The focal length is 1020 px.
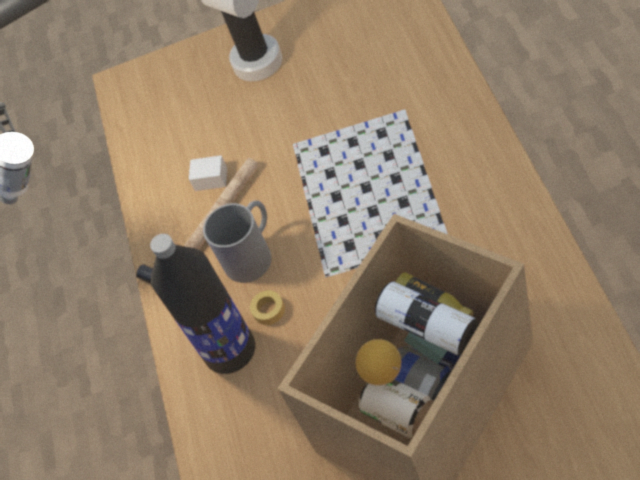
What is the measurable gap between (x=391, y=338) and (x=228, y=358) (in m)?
0.251

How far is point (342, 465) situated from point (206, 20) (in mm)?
2033

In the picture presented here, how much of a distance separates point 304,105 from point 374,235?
1.090 ft

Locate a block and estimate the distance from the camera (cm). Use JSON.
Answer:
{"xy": [208, 173], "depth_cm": 179.1}

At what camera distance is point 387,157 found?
1.765 m

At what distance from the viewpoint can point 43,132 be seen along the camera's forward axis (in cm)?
307.0

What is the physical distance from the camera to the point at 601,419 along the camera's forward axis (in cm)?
142.3

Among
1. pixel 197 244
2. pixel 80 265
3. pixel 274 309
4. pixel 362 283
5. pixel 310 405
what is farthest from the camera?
pixel 80 265

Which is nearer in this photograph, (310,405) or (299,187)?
(310,405)

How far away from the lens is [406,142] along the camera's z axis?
69.86 inches

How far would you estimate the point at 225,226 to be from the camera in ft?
5.521

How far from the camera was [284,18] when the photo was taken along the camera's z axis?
2018 mm

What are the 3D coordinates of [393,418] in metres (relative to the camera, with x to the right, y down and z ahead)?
(0.099, 0.240, 1.368)

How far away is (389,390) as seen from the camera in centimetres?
138.0

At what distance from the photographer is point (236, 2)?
5.829ft

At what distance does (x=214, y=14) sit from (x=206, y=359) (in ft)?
6.086

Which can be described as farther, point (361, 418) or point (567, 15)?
point (567, 15)

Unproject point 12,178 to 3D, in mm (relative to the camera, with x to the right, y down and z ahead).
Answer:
(-461, -92, 1527)
